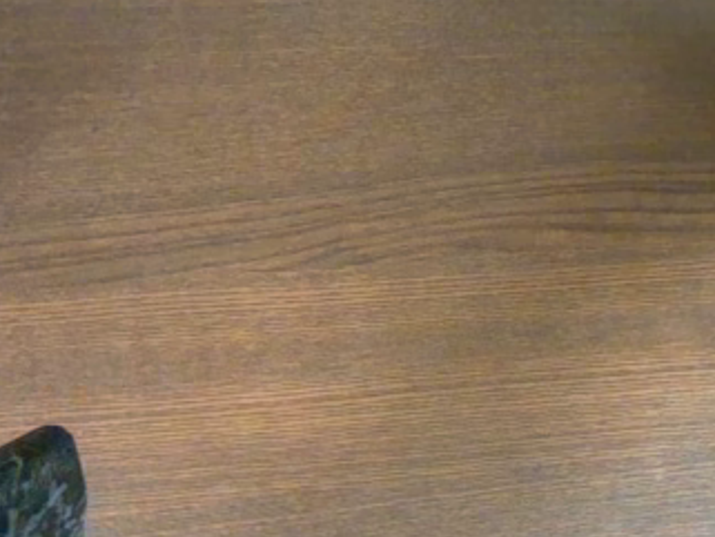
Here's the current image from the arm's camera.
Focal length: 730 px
The spot at pixel column 76, row 183 lies at roughly 36.2 cm from the camera.
The segment joining the spot at pixel column 194, row 330 and the spot at pixel column 524, row 194 has a length of 17.1 cm.
From the viewpoint of this photo, the spot at pixel column 604, row 157 is 36.3 cm away.
The depth of the spot at pixel column 190, row 139 is 36.7 cm.
The scene depth at the spot at pixel column 168, row 484 is 33.2 cm.
Measured point to point, the spot at pixel column 604, row 157 and the spot at pixel column 190, row 139 are 21.1 cm apart.
